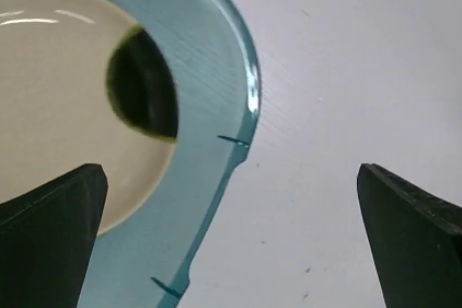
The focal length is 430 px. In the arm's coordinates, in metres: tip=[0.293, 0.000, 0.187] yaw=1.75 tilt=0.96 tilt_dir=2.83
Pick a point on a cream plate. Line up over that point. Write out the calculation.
Cream plate: pixel (32, 81)
Where the gripper would land: (104, 135)
Gap right in the picture ≈ -0.041 m
Gap up in the picture ≈ 0.035 m
Picture right, in the arm's axes = (cos(yaw), sin(yaw)) = (cos(1.75), sin(1.75)) = (-0.178, 0.984)
Picture up, in the arm's axes = (-sin(yaw), cos(yaw)) = (-0.984, -0.178)
Move = gap right × picture right + gap up × picture up = -0.041 × (-0.178, 0.984) + 0.035 × (-0.984, -0.178) = (-0.027, -0.047) m
Target = tip + move = (0.293, 0.000) + (-0.027, -0.047) = (0.266, -0.047) m
Distance to move = √((-0.027)² + (-0.047)²) = 0.054 m
Lined up to begin with (within 0.02 m)? 0.054 ≥ 0.02, so no
